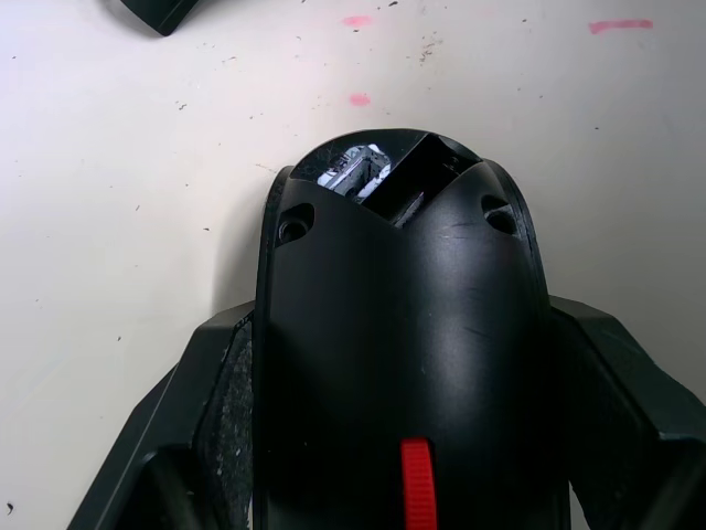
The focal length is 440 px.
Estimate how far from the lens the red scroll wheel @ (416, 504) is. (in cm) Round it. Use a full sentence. The distance from the camera to the red scroll wheel @ (416, 504) is 6cm.
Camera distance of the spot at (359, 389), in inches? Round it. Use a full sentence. The depth of the spot at (359, 389) is 3in.
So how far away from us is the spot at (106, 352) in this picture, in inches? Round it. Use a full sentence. Looking through the camera, the spot at (106, 352) is about 4in away.
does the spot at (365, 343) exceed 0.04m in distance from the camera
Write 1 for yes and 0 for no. 1
